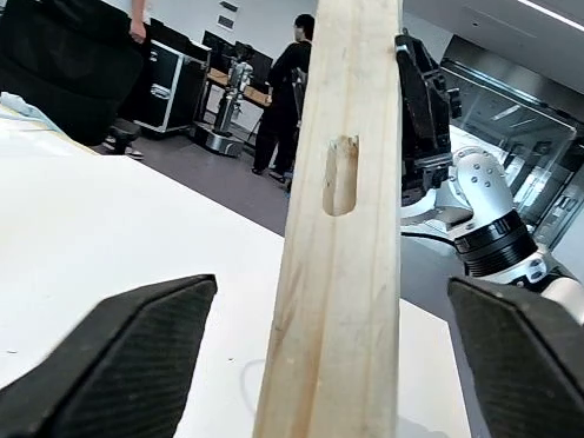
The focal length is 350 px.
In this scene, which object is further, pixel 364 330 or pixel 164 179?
pixel 164 179

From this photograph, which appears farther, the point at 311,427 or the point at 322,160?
the point at 322,160

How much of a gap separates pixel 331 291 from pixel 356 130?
57 millimetres

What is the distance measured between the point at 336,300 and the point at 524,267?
0.295m

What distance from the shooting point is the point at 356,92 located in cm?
13.3

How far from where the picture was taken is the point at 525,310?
0.201ft

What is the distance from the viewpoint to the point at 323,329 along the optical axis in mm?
88

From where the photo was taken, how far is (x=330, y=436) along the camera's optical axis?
0.075 meters

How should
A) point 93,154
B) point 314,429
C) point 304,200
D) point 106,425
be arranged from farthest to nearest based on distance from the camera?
point 93,154
point 304,200
point 314,429
point 106,425

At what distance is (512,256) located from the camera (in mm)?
306

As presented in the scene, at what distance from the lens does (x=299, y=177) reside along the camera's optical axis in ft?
0.390

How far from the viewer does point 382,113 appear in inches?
4.79

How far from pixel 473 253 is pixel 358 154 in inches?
10.04

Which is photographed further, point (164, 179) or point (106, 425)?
point (164, 179)

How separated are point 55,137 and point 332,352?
2.508 ft

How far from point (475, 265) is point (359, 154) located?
0.865ft

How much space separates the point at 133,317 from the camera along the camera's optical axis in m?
0.066

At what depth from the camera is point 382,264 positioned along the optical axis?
9.7cm

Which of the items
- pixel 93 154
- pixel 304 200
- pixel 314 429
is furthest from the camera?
pixel 93 154

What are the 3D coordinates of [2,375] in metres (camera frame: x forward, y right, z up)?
(0.245, -0.191, -0.104)

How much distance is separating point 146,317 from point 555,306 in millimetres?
77

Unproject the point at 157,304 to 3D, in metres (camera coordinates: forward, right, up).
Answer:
(0.073, -0.027, -0.017)

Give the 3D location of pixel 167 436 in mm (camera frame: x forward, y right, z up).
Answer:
(72, -26, -45)
